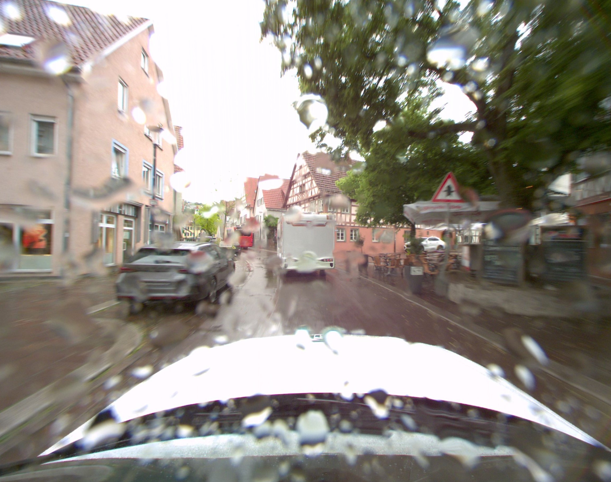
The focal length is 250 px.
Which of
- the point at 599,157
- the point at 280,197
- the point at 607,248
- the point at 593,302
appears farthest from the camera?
the point at 280,197

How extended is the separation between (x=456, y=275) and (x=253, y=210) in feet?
156

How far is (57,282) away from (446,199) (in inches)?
455

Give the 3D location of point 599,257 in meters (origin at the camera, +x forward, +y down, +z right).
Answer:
(9.32, 0.62, 11.39)

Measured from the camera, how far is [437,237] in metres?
26.4

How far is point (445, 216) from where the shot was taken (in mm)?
10678

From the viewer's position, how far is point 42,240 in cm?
895

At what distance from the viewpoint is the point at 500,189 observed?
612 cm

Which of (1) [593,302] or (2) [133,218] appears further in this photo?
(2) [133,218]

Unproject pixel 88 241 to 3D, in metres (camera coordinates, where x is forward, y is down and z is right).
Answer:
(9.00, 0.00, -7.33)

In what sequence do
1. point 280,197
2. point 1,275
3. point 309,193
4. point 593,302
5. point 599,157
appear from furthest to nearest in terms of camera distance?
point 280,197, point 309,193, point 1,275, point 599,157, point 593,302

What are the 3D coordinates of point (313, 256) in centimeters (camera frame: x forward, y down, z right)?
(1044, 63, 37)

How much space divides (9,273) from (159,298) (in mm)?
6881

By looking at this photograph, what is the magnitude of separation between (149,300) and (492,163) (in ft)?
27.6

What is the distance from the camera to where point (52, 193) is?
8.33 m

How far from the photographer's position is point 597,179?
929 centimetres

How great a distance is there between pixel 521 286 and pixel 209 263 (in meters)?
6.92

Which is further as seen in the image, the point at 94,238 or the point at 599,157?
the point at 94,238

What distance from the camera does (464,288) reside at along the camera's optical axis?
218 inches

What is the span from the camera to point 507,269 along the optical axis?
5204mm

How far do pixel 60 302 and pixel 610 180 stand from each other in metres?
19.0

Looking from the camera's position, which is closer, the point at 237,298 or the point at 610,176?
the point at 237,298

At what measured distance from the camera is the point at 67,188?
27.2ft
